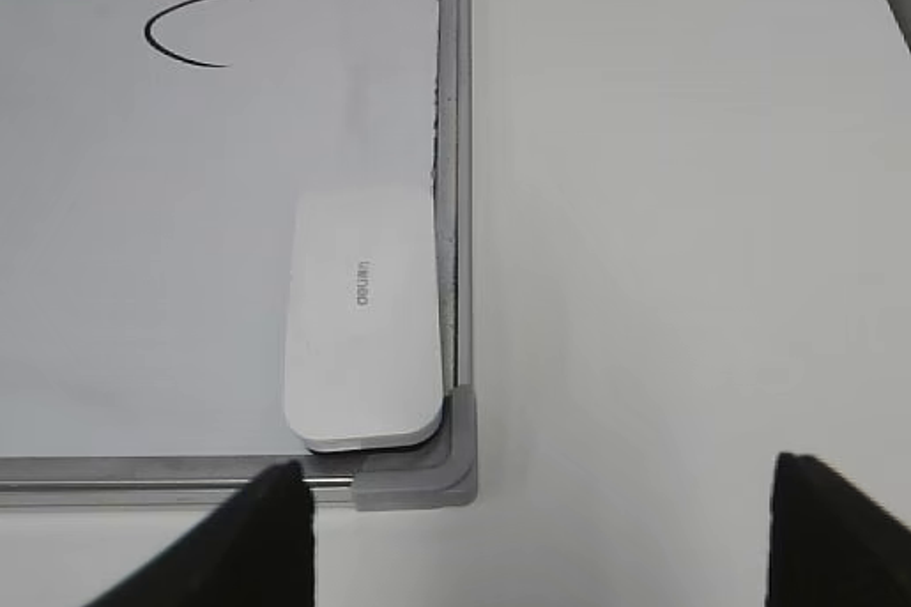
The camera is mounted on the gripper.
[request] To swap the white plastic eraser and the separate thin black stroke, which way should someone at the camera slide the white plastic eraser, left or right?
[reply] left
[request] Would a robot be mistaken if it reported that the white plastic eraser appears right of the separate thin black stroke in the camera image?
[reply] no
